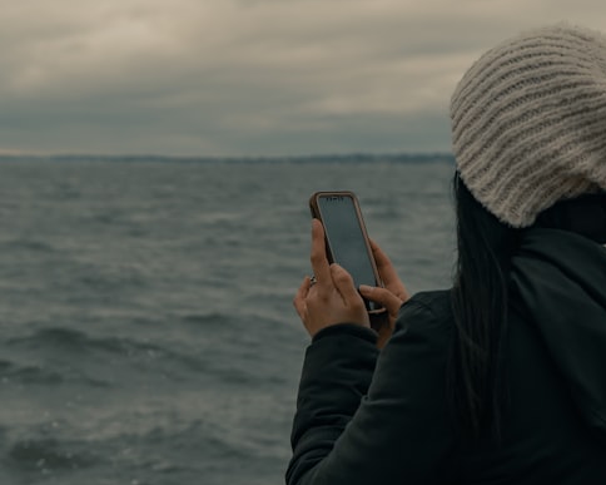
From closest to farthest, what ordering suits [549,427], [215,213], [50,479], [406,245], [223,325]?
[549,427] < [50,479] < [223,325] < [406,245] < [215,213]

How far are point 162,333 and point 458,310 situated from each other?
17536 mm

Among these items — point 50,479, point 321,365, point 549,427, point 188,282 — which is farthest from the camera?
point 188,282

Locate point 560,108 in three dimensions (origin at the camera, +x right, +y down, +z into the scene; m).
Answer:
(0.39, -0.20, 1.67)

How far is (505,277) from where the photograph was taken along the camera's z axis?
64.7 inches

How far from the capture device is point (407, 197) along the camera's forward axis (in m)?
77.8

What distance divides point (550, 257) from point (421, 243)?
3592cm

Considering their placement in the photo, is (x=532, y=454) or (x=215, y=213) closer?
(x=532, y=454)

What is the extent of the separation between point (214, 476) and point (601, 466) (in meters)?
9.32

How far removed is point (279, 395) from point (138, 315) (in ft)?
24.3

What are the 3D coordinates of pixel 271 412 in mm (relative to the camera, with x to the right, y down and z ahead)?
(-398, 2104, 13284)

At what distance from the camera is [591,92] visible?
5.47ft

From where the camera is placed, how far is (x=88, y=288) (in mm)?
25440

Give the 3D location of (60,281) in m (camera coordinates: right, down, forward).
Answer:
(-6.17, 0.99, 27.04)

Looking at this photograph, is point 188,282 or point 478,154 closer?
point 478,154

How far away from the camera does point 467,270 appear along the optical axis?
166 centimetres

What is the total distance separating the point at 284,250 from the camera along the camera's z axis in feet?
119

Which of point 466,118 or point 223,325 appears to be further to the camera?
point 223,325

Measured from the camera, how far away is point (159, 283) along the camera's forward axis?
26464 mm

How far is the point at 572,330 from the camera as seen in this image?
1556 mm

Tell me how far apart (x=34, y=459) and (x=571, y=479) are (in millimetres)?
10344

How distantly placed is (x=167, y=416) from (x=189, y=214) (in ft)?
143

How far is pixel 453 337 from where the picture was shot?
62.3 inches
